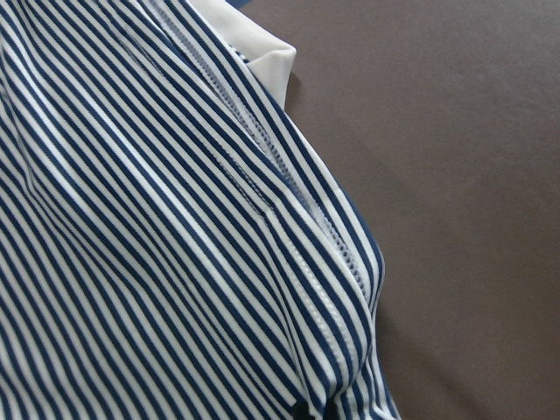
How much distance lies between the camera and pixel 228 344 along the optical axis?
17.5 centimetres

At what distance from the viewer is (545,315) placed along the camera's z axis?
180mm

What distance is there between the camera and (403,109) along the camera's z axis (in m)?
0.211

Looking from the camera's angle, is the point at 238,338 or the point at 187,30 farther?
the point at 187,30

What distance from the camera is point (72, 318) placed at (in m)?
0.188

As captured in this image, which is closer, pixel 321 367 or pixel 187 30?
pixel 321 367

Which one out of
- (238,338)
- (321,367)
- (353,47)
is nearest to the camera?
(321,367)

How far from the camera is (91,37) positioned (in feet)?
0.715

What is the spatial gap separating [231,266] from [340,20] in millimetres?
150

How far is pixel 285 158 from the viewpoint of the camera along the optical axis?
0.620ft

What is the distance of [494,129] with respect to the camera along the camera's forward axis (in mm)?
204

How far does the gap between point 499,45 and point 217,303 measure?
19.6 centimetres

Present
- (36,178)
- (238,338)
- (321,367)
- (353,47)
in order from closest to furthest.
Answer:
(321,367) < (238,338) < (36,178) < (353,47)

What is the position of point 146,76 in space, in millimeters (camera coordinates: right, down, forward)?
(-70, -69, 210)

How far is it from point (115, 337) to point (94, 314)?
0.015 m

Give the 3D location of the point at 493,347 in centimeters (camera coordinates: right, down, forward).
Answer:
(9.4, 6.2, 17.9)

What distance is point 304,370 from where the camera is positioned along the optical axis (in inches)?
6.19

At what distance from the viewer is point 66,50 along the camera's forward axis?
0.218 m

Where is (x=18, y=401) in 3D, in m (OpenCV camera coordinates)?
(-0.119, 0.088, 0.183)

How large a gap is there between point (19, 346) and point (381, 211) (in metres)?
0.183

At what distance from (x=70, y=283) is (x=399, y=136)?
0.580 ft

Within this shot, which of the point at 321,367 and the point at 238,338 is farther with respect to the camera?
the point at 238,338

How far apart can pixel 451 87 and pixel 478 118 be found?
0.021 m
